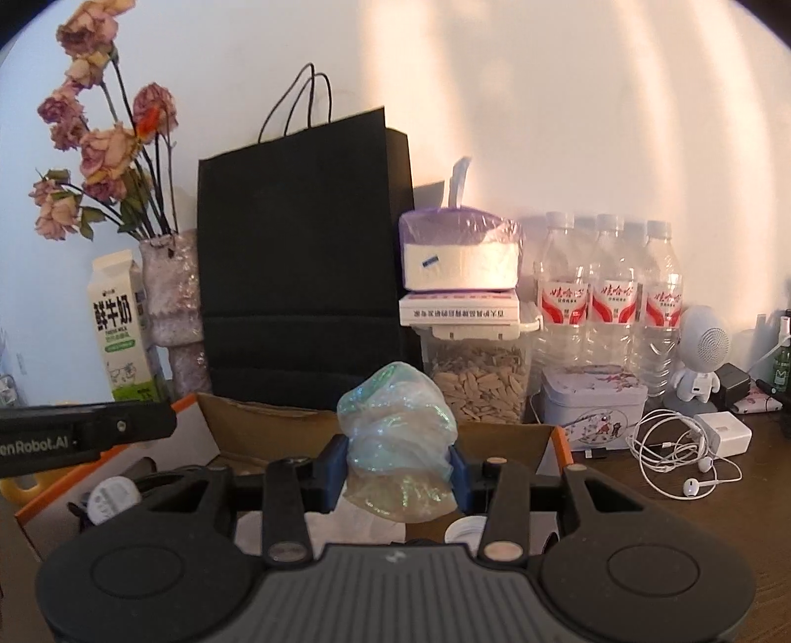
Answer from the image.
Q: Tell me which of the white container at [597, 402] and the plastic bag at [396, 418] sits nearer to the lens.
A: The plastic bag, by the look of it.
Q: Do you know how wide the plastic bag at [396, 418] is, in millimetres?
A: It's about 38 millimeters across.
